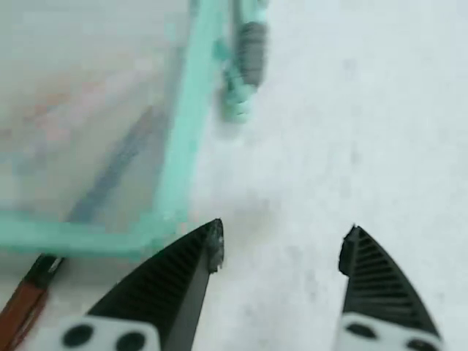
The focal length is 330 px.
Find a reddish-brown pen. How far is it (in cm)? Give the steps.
Position in the image: (22, 311)
Edge pixels: (13, 292), (41, 310)
Apparent span = √((41 - 13)² + (310 - 292)²) = 33 px
Actual span ≈ 1.6 cm
Depth = focal length × actual span / apparent span = 330 × 1.6 / 33 = 16.0 cm
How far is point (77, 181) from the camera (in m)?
0.183
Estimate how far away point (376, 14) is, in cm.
19.5
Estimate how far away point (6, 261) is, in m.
0.176
